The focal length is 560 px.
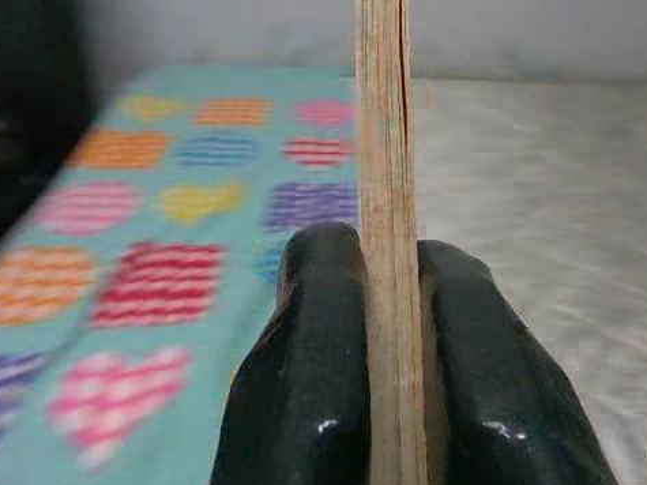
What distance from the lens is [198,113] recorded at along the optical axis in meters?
1.04

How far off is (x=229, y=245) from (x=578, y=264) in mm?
449

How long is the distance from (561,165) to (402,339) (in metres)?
0.94

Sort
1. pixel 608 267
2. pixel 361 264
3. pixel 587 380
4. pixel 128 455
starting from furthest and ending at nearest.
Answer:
pixel 608 267 → pixel 587 380 → pixel 128 455 → pixel 361 264

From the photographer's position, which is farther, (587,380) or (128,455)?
(587,380)

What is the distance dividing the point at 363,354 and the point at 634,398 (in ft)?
1.85

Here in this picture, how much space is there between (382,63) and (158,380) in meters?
0.49

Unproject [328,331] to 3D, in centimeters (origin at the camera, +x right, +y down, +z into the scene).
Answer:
(0.1, 1.1, 6.9)

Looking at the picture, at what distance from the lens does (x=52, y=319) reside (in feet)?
1.97

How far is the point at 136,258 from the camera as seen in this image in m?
0.69

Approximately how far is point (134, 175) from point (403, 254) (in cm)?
82.8

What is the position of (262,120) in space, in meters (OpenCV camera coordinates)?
(-0.113, -0.226, 1.022)

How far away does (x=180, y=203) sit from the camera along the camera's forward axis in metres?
0.79

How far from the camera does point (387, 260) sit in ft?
0.29

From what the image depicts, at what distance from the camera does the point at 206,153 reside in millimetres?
910

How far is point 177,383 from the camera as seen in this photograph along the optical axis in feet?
1.74

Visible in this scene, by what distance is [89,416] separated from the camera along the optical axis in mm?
503

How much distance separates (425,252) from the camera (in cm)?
9.2

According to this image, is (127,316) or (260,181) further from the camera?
(260,181)

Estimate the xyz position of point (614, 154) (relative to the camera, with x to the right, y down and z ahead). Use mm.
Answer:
(523, -157, 966)

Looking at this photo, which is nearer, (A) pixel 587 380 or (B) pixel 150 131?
(A) pixel 587 380

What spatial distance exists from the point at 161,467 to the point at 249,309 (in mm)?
195

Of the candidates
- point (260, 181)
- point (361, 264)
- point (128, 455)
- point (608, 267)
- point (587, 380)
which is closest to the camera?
point (361, 264)
